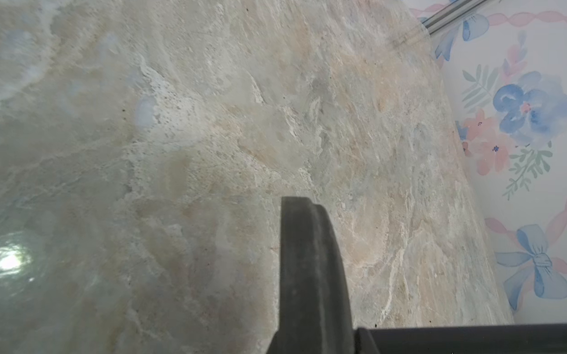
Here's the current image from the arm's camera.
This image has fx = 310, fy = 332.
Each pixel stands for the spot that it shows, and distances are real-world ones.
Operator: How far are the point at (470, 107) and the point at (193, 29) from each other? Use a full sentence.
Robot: The distance of the point at (470, 107) from the point at (193, 29) is about 69.9 cm.
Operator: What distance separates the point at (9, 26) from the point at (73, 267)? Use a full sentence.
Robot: The Euclidean distance from the point at (9, 26) to the point at (73, 267) measures 10.4 cm.
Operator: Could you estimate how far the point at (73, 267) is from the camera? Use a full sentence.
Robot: The depth at the point at (73, 267) is 14.1 cm.
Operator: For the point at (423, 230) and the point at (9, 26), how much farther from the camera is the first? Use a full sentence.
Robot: Subtracting the depth of the point at (9, 26) from that of the point at (423, 230) gives 23.8 cm.
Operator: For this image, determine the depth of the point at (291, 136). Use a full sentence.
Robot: From the lens, the point at (291, 136) is about 25.8 cm away.
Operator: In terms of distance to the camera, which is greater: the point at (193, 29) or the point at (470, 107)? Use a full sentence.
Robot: Between the point at (193, 29) and the point at (470, 107), the one lying at greater depth is the point at (470, 107).
